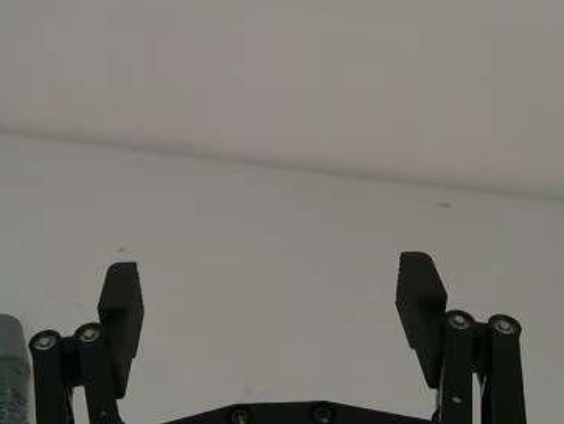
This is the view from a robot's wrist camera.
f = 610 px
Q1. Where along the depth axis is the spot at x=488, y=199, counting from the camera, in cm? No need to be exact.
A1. Its depth is about 54 centimeters.

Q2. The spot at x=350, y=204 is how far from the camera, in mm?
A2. Maybe 515 millimeters.

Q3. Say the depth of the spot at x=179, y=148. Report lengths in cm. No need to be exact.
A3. Somewhere near 62 centimeters.

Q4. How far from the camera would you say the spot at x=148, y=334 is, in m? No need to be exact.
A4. 0.39 meters, roughly.

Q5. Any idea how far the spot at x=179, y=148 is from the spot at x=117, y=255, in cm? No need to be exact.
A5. That's roughly 21 centimeters.

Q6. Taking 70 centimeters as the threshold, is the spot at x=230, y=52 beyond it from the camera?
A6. no

